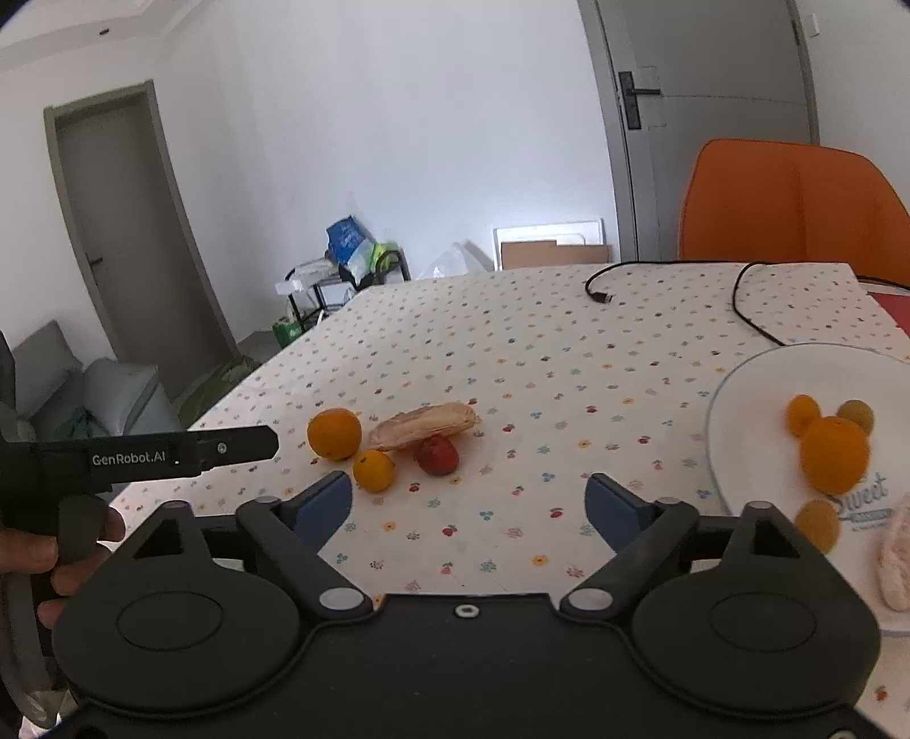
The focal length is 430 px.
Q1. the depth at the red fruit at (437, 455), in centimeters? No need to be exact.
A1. Depth: 25 cm.

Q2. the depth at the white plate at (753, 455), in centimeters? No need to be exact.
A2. Depth: 19 cm.

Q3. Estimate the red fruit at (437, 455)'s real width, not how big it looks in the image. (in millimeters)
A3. About 24 mm, judging by the image.

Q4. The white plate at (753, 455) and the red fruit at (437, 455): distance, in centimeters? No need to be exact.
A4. About 18 cm apart.

